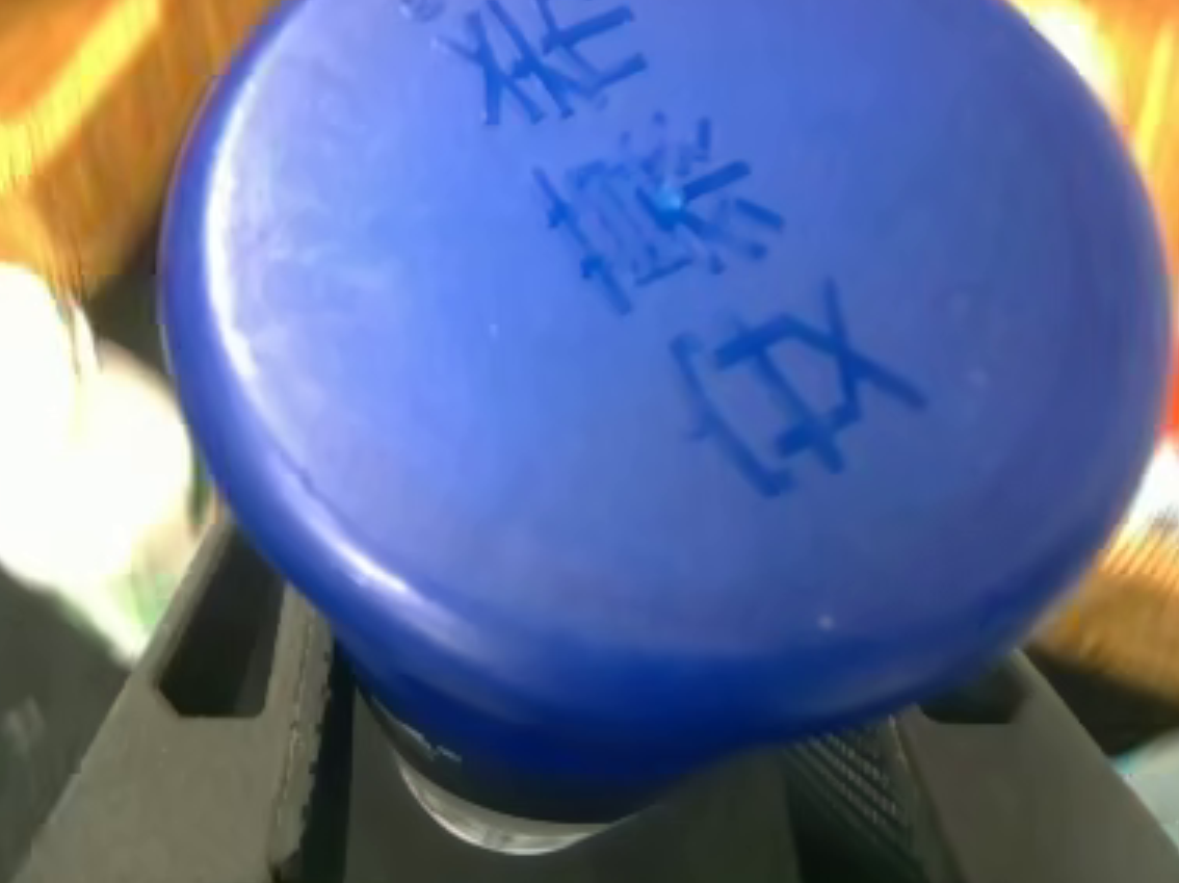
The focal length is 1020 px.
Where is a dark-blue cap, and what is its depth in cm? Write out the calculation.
Pixel: (662, 269)
Opposite edges: (197, 434), (1136, 178)
Size in pixels = √((1136 - 197)² + (434 - 178)²) = 973 px
True size ≈ 6.2 cm
Distance from the camera = focal length · true size / size in pixels = 1020 · 6.2 / 973 = 6.5 cm
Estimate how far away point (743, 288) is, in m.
0.061
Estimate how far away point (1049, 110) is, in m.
0.066
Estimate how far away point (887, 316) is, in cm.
6.0
